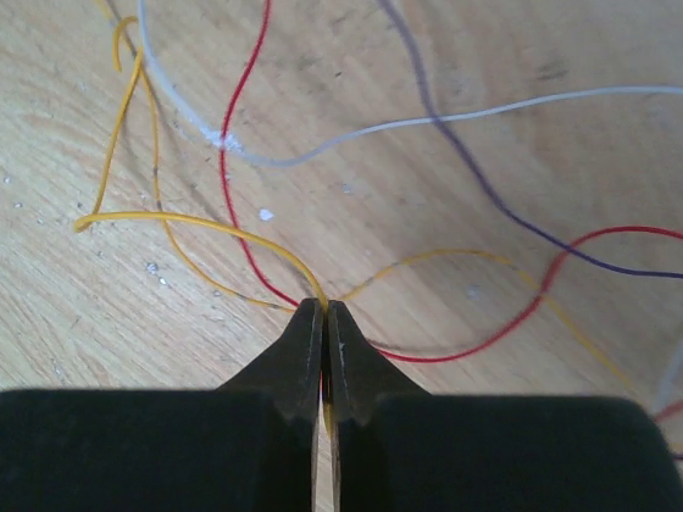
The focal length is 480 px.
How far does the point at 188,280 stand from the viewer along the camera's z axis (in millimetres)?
206

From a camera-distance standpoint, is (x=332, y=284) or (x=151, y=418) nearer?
(x=151, y=418)

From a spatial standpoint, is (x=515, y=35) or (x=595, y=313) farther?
(x=595, y=313)

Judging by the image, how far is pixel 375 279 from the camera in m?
0.203

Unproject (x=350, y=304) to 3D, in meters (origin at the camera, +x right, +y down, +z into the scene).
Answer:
(0.004, 0.021, 0.206)

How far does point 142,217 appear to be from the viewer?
7.92 inches

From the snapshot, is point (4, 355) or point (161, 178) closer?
point (161, 178)

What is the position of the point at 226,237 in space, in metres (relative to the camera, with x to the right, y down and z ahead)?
(-0.049, -0.008, 0.202)

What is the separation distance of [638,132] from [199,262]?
0.607 feet

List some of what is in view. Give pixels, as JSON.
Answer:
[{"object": "yellow strand", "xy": [190, 221]}]

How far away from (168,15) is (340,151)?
85mm

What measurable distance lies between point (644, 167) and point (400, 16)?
0.113 m

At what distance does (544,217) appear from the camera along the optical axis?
194 millimetres

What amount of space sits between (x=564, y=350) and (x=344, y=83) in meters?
0.145

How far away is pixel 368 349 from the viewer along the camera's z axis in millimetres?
102

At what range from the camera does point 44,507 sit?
0.029 meters

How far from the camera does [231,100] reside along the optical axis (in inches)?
7.47

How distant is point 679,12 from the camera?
0.579ft
